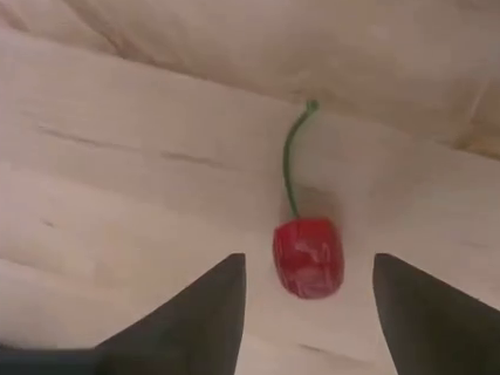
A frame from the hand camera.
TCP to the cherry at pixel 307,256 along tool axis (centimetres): 0.7
